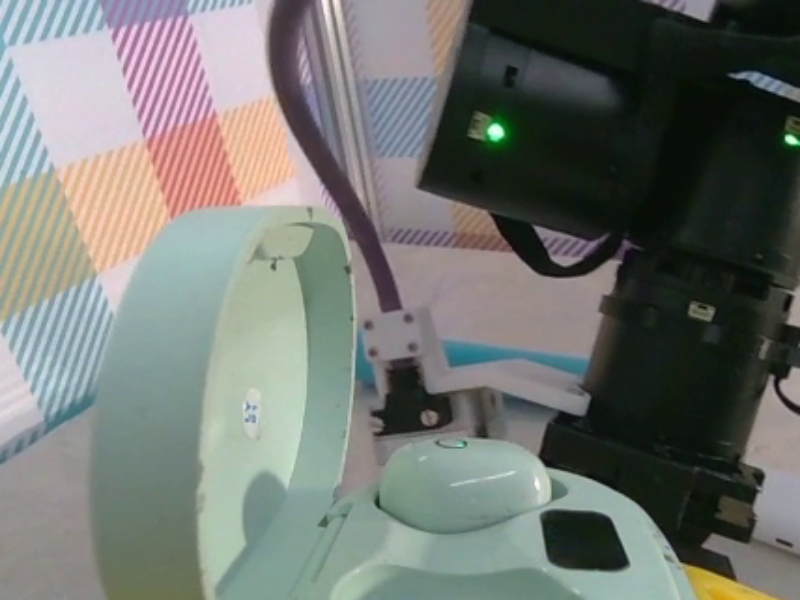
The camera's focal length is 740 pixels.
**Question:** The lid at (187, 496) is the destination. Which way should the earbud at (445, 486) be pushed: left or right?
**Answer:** left

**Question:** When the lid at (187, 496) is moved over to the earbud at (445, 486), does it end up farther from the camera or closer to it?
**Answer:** farther

